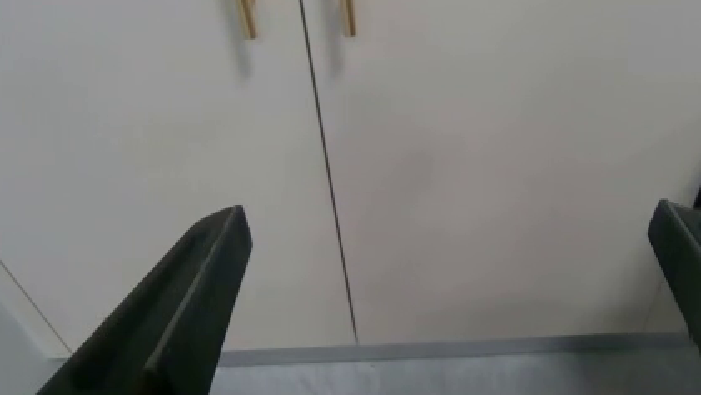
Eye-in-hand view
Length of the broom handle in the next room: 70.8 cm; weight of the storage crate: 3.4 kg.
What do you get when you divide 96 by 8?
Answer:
Dividing 96 by 8 gives 12.
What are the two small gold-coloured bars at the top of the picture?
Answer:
They are door handles.
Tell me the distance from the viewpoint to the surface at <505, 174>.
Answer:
about 576 millimetres
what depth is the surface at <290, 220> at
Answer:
about 634 millimetres
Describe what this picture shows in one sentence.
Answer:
A robot gripper's two dark fingers are open in front of a pair of pale cabinet doors with gold-coloured handles, above a grey surface.
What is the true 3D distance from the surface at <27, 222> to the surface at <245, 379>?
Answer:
about 410 millimetres
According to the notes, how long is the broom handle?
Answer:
The broom handle is 70.8 cm long.
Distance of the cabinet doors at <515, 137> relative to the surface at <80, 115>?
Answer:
about 429 millimetres
